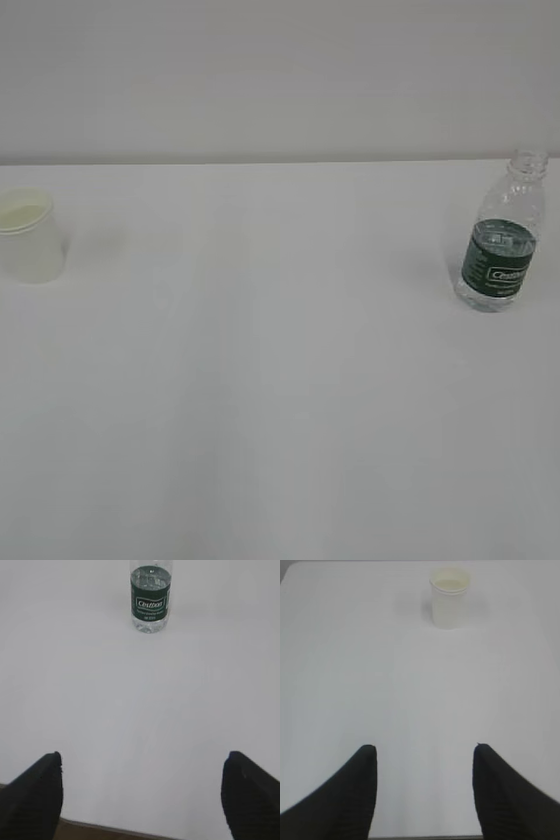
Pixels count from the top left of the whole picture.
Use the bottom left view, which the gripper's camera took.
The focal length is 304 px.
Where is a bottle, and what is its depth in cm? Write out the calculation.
Pixel: (151, 597)
Opposite edges: (130, 596), (169, 596)
Size in the image = 169 - 130 = 39 px
Actual size ≈ 5.3 cm
Depth = focal length * actual size / size in the image = 304 * 5.3 / 39 = 41.3 cm
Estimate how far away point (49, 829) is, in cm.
9.8
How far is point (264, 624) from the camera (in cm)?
48.1
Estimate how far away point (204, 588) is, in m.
0.533
